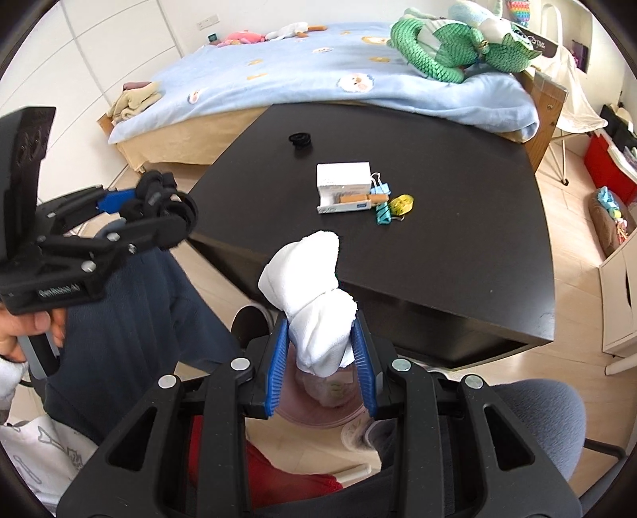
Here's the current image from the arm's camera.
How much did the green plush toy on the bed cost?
The price of the green plush toy cannot be determined from the photo.

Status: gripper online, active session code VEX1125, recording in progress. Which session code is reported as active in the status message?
The active session code is reported as VEX1125.

Please give distance of the white box at (x=344, y=187) from the white wad at (x=308, y=295). Use meters. Number only.
0.205

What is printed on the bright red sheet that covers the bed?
The sheet covering the bed is light blue rather than bright red, and it has small printed figures on it.

How far from the camera would you say the white wad at (x=308, y=295) is? Use meters. Number only.
0.111

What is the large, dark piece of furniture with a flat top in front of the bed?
A black table

